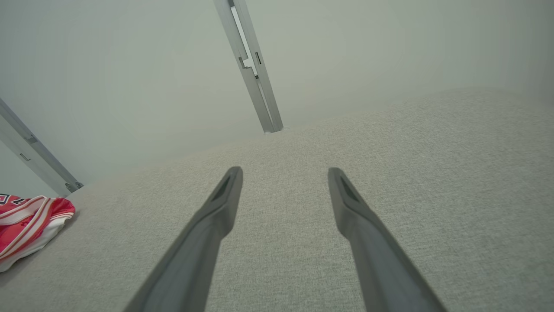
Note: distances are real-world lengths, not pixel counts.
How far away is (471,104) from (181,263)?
460 millimetres

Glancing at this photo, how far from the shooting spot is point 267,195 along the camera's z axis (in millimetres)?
283

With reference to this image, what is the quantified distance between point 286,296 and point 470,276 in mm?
144

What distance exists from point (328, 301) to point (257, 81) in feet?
2.101

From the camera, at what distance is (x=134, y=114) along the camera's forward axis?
2.563 ft

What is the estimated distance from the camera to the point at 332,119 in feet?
1.475

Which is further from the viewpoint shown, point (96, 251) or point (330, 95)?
point (330, 95)

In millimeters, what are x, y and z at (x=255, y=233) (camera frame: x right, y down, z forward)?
(-24, 88, 240)

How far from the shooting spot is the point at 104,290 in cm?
24.0

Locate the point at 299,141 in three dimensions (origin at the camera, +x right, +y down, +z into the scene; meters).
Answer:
(0.041, -0.024, 0.385)

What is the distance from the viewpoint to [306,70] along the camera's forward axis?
66.1 cm

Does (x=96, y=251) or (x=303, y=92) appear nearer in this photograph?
(x=96, y=251)

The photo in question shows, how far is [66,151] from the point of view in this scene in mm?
898

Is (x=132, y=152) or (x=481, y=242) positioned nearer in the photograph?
(x=481, y=242)

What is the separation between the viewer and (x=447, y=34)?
580mm

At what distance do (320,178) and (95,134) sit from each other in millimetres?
971

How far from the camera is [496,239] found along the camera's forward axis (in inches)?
6.62

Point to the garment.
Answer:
(26, 225)
